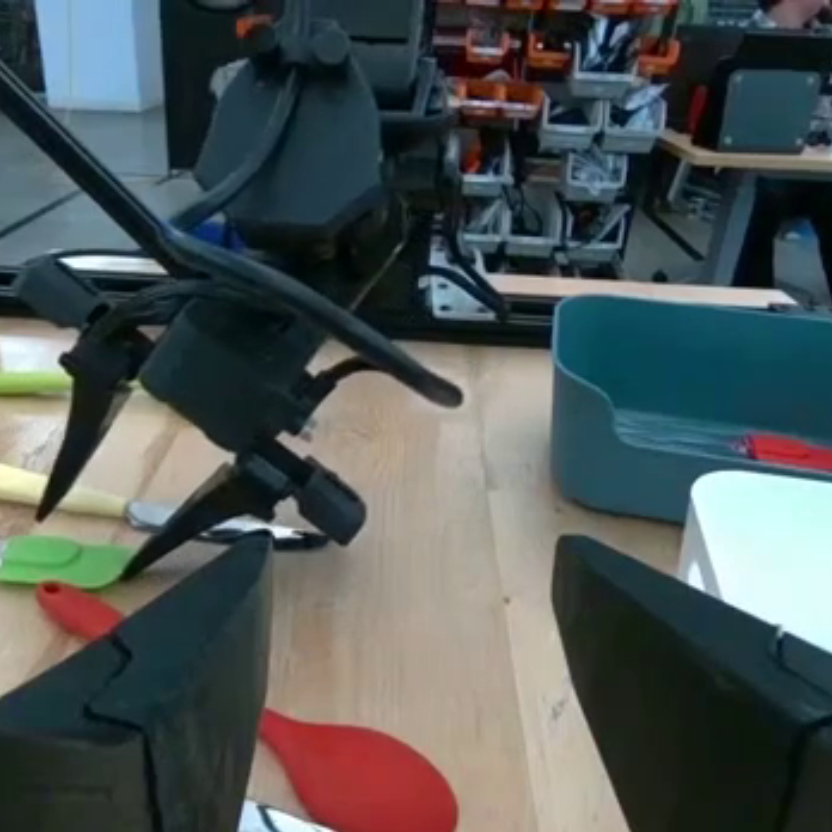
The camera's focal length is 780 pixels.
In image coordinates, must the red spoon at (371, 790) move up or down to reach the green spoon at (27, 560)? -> up
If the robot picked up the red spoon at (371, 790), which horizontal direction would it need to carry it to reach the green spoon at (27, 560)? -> left
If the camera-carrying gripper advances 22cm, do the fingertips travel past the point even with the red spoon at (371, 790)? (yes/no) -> Yes
